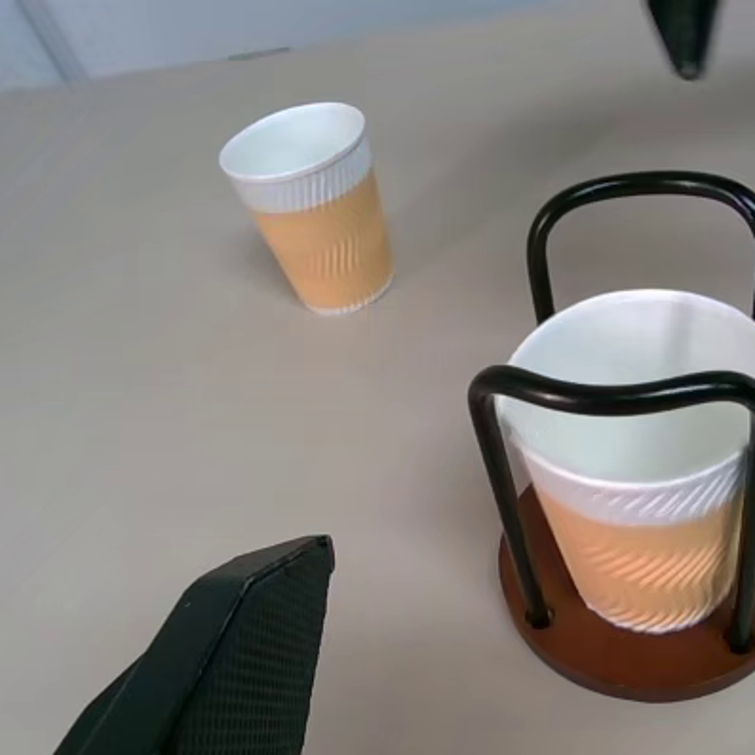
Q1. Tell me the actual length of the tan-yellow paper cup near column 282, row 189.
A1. 9.9 cm

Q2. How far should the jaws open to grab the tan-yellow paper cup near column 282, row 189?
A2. 6.0 cm

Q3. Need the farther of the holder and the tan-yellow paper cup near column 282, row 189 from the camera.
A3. the tan-yellow paper cup

